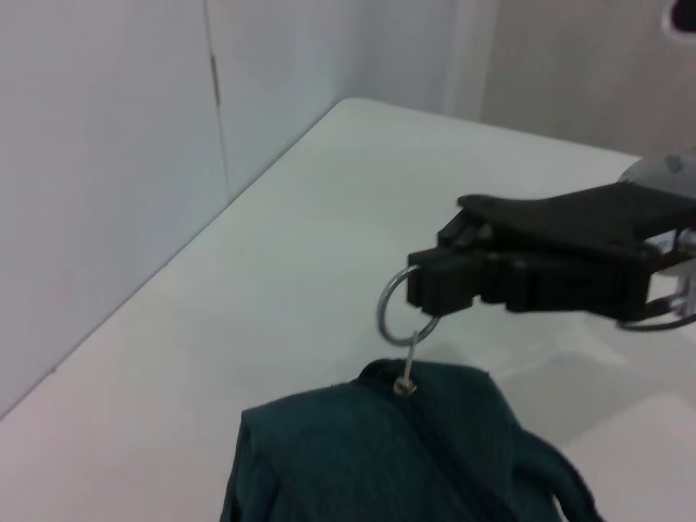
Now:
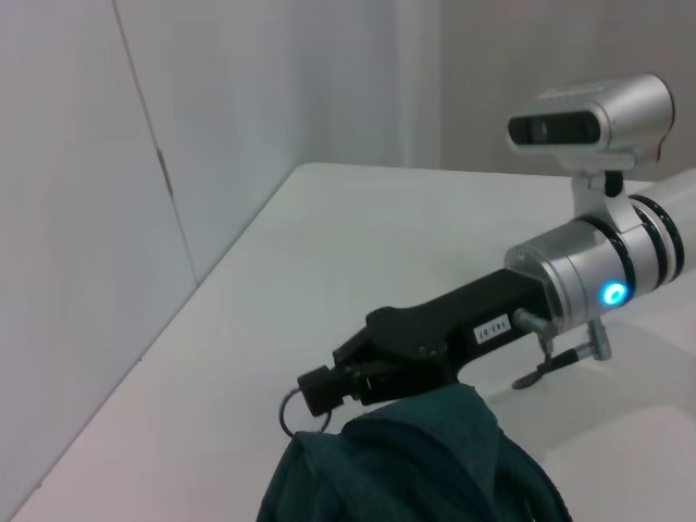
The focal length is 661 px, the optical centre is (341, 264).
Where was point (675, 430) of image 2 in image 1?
[693, 416]
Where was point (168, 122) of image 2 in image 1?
[225, 27]
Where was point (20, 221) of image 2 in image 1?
[69, 103]
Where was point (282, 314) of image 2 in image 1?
[310, 244]
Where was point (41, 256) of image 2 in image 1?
[86, 143]
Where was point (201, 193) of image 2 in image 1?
[247, 108]
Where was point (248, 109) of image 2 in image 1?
[305, 28]
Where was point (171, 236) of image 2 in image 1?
[211, 147]
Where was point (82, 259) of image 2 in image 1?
[124, 154]
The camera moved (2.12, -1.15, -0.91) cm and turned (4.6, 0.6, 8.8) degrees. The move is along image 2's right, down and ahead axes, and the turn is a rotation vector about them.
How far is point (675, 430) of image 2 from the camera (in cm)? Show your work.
In image 1: (693, 416)
Lens distortion: small
Corrected for the turn = (693, 416) rotated by (-4.6, -0.6, -8.8) degrees = (714, 415)
Disparity in x = 714 − 675 = 39 px
Pixels from centre = 714 − 341 = 373 px
Depth = (focal length × move right − pixels from centre × move ahead) / disparity = (661 × 2.12 − 373 × (-0.91)) / 39 = (1401.32 − (-339.43)) / 39 = 1740.75 / 39 = 44.6 cm
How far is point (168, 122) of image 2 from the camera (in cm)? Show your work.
In image 1: (225, 27)
Lens distortion: small
Corrected for the turn = (225, 27) rotated by (-4.6, -0.6, -8.8) degrees = (191, 105)
Disparity in x = 191 − 168 = 23 px
Pixels from centre = 191 − 341 = -150 px
Depth = (focal length × move right − pixels from centre × move ahead) / disparity = (661 × 2.12 − (-150) × (-0.91)) / 23 = (1401.32 − 136.5) / 23 = 1264.82 / 23 = 55.0 cm
